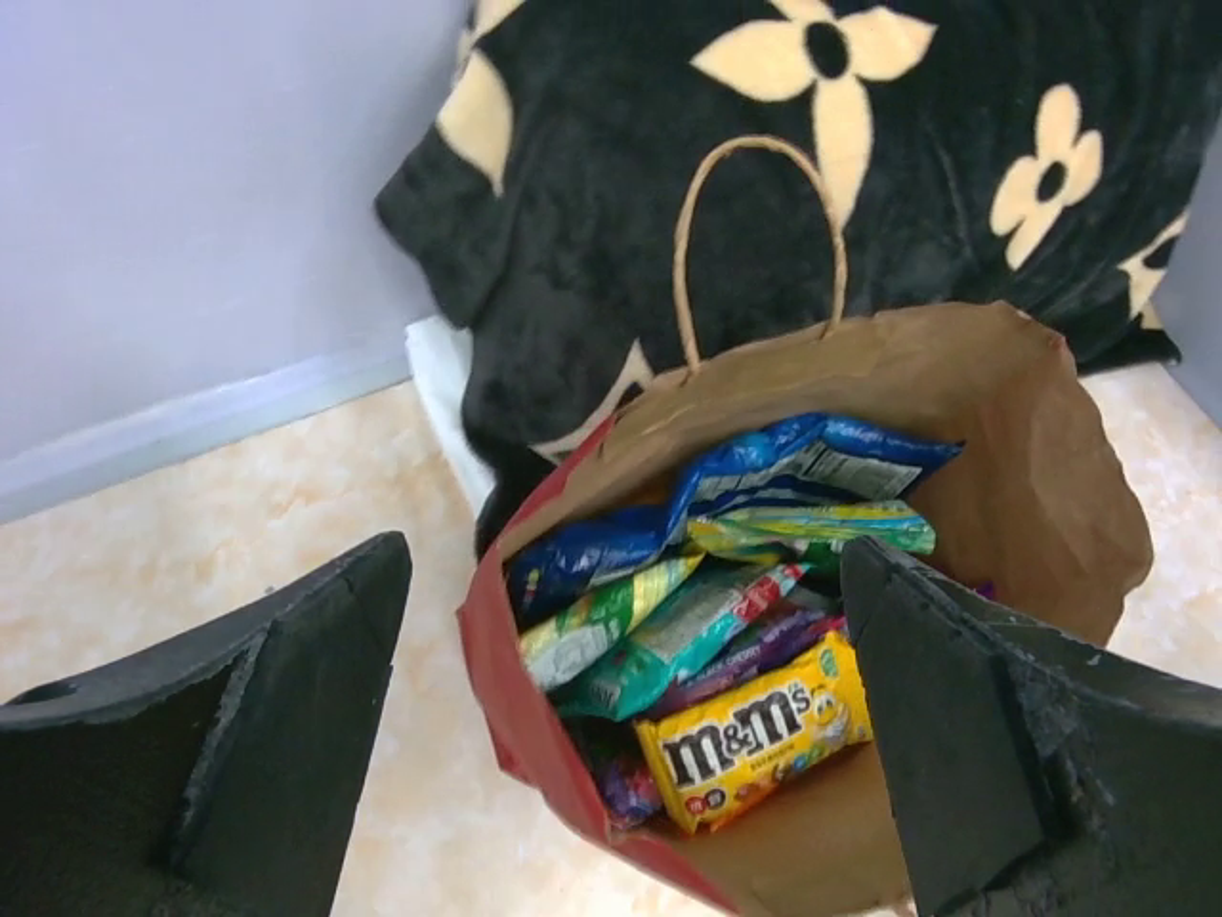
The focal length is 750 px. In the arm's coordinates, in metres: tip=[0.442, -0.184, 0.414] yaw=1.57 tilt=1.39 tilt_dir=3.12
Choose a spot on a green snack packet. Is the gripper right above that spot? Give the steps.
Green snack packet: at (566, 644)
Spot straight below the gripper: (577, 762)
Gap right in the image ≈ -0.009 m
Gap up in the image ≈ 0.056 m
Image right, in the arm's axes = (cos(yaw), sin(yaw)) = (cos(1.57), sin(1.57)) = (0.001, 1.000)
Image up, in the arm's axes = (-sin(yaw), cos(yaw)) = (-1.000, 0.001)
Move = gap right × image right + gap up × image up = -0.009 × (0.001, 1.000) + 0.056 × (-1.000, 0.001) = (-0.056, -0.009) m
New position = tip + move = (0.442, -0.184) + (-0.056, -0.009) = (0.386, -0.193) m
Distance to move = √((-0.056)² + (-0.009)²) = 0.057 m
Lined up (within 0.02 m)? 0.057 ≥ 0.02, so no
